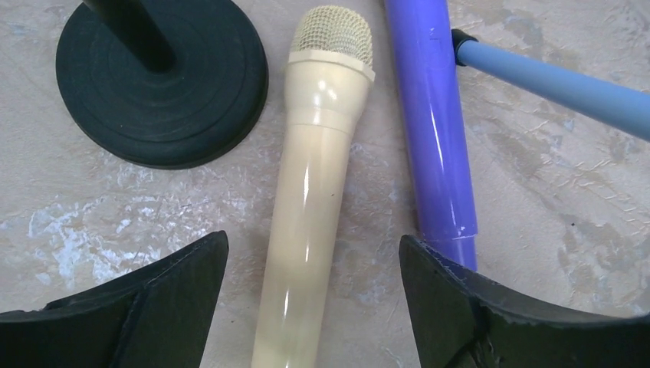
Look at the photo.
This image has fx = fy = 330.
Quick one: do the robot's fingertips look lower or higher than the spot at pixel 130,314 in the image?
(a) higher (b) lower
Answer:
a
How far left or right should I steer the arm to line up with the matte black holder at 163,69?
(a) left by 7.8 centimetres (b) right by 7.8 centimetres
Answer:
a
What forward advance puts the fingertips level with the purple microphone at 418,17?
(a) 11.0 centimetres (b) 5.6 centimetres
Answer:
a
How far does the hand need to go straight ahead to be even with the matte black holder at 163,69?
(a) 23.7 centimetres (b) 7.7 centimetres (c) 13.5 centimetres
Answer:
b
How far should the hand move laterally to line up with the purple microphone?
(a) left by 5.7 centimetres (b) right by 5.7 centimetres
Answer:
b
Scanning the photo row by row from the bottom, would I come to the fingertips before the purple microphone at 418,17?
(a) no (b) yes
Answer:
b
